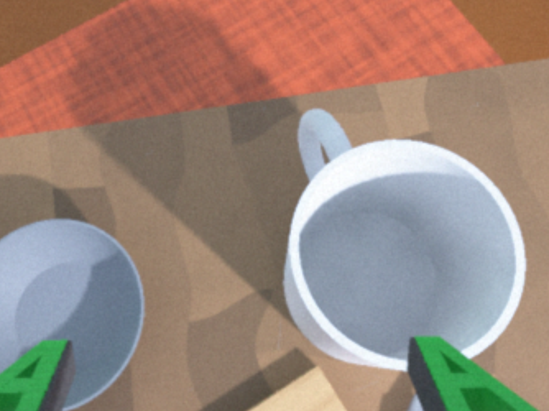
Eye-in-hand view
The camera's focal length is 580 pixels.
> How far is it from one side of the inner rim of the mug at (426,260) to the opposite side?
7.5 centimeters.
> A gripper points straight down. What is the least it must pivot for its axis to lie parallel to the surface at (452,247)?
1°.
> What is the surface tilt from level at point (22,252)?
60°.
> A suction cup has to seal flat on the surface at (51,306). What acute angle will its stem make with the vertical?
0°.
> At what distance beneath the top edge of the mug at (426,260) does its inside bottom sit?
9.1 centimeters.
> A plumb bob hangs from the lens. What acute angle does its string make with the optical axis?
14°.
